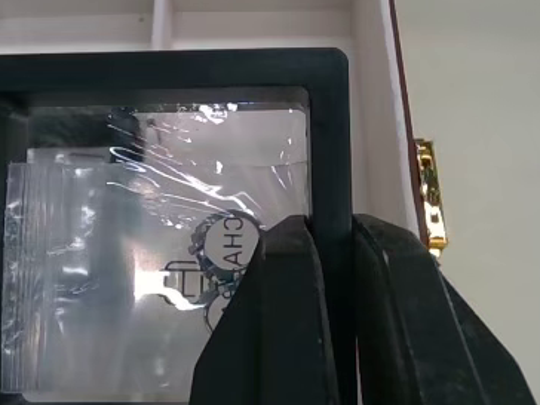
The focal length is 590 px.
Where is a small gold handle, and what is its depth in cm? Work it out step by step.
Pixel: (430, 192)
Endpoints: (423, 140), (439, 253)
Span in the image = sqrt((439 - 423)^2 + (253 - 140)^2) = 114 px
True span: about 3.4 cm
Distance = focal length * true span / span in the image = 590 * 3.4 / 114 = 17.6 cm
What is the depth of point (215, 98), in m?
0.102
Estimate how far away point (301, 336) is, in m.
0.065
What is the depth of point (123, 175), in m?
0.103
